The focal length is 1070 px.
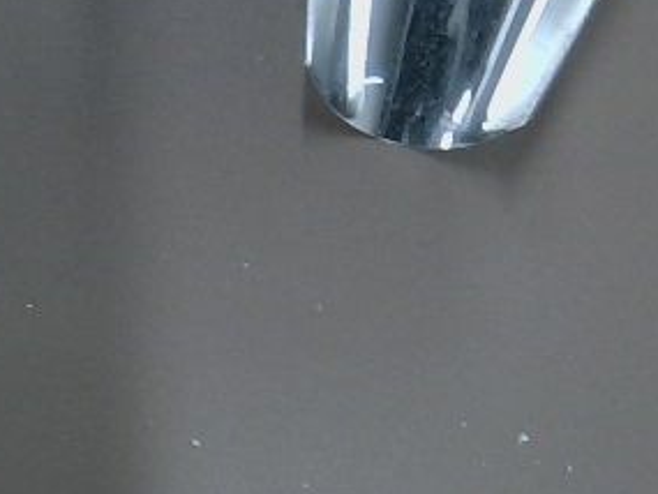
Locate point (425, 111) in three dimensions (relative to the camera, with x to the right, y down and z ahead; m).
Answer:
(0.028, -0.040, 0.326)

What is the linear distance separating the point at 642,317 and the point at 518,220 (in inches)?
1.94

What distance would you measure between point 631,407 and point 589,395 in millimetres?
13

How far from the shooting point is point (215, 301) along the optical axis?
33.4cm

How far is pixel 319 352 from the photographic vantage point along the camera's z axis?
335 mm

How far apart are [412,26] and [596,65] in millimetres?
62

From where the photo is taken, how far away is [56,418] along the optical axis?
0.33 meters

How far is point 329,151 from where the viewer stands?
0.34 meters

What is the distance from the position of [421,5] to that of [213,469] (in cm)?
15.4

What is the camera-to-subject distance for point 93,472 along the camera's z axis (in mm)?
330

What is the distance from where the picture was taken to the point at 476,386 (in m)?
0.34

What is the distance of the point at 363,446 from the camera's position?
33.6 centimetres

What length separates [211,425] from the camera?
33.3 centimetres

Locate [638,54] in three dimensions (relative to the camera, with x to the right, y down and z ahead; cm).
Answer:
(9.4, -5.8, 34.2)

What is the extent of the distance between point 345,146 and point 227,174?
37 millimetres

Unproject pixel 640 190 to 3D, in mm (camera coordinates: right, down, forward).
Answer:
(95, -17, 342)

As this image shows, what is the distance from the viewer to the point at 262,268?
13.17 inches

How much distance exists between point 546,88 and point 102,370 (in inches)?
6.26
